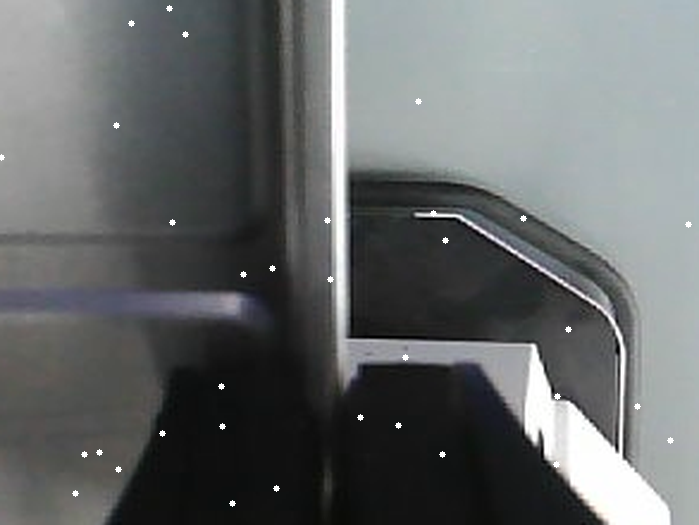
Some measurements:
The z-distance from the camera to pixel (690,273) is 99.7 centimetres.
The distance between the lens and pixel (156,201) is 12.9 centimetres.
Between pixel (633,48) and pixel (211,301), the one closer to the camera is pixel (211,301).
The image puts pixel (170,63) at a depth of 12.3 centimetres.
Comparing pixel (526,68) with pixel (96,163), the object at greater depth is pixel (526,68).
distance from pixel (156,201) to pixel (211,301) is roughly 1.3 centimetres
